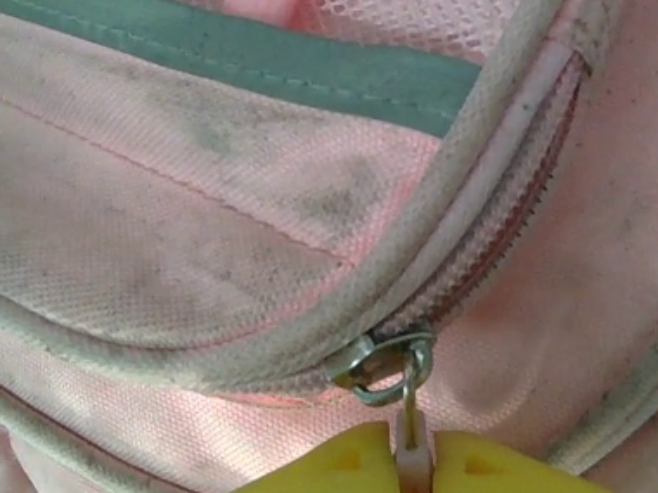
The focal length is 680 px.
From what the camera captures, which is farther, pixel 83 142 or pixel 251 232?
pixel 83 142

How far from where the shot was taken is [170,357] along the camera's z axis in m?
0.10

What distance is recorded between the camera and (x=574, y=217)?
0.10 metres

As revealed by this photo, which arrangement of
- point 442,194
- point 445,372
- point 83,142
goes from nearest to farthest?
point 442,194, point 445,372, point 83,142

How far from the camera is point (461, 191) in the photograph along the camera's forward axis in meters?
0.09

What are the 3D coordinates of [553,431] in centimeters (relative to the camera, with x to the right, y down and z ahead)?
(3.5, 2.9, 10.4)

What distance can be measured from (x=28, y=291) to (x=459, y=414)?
0.07 m

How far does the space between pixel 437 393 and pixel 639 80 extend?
5.7 cm

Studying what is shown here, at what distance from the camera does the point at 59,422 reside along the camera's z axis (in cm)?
13.5

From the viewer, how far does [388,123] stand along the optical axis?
0.10 meters

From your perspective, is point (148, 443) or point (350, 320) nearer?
point (350, 320)

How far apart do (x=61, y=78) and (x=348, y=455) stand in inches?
3.67

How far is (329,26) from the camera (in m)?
0.11

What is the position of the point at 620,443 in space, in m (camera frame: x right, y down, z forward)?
(0.047, 0.032, 0.106)

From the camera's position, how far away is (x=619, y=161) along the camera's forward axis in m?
0.10

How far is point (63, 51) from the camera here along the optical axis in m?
0.13

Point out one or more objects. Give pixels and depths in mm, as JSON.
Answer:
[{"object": "metal slider", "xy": [383, 367], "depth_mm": 93}]

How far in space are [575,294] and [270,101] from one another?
0.06 meters
